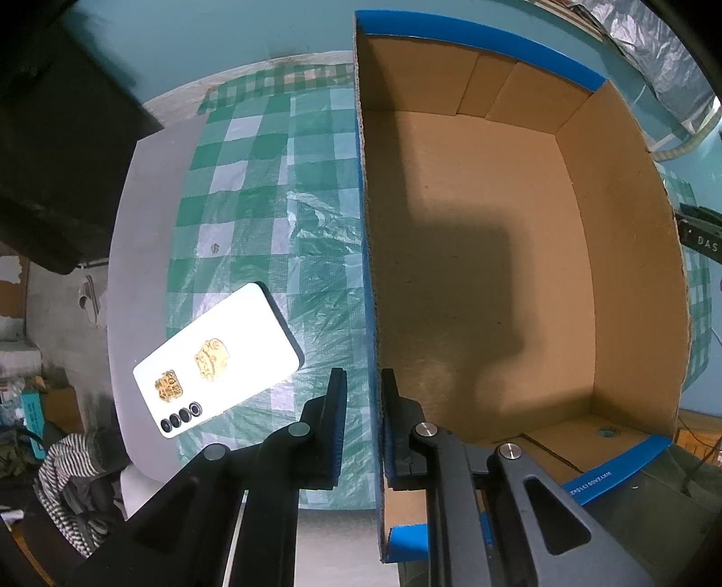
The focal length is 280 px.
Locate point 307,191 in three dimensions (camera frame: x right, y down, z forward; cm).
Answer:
(-4.2, -8.9, 20.5)

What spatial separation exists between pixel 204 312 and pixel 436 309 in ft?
0.592

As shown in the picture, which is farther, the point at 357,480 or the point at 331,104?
the point at 331,104

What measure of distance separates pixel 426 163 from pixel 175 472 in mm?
364

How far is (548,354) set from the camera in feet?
0.629

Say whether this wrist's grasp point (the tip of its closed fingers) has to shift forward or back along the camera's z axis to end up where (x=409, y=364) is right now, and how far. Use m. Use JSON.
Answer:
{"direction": "forward", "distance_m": 0.062}

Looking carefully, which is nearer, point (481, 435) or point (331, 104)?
point (481, 435)

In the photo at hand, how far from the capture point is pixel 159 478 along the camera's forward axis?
0.184 meters

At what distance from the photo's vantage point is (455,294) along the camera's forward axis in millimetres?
197

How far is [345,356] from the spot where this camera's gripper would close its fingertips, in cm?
6.6

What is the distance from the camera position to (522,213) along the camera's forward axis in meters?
0.201

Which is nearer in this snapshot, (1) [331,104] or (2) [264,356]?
(2) [264,356]

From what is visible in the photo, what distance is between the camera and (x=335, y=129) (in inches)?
8.25

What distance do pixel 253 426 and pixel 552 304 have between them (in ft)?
0.871

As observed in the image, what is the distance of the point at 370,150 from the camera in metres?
0.205

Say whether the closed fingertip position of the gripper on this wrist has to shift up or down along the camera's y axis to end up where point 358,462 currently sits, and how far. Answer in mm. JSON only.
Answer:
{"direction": "down", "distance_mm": 88}

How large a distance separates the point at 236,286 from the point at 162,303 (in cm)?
7.9

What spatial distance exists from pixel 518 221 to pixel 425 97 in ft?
0.444

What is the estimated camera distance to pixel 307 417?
85mm

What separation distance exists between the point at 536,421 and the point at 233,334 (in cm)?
26.1

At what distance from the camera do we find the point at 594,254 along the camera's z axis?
0.189 metres

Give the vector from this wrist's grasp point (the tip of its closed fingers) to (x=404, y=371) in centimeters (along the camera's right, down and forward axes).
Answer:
(3.3, 1.4, 6.2)

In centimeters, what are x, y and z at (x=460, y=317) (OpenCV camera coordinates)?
(7.4, 1.0, 19.5)

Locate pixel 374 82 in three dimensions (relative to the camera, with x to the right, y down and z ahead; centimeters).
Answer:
(1.2, -18.1, 17.4)

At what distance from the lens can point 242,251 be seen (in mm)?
201
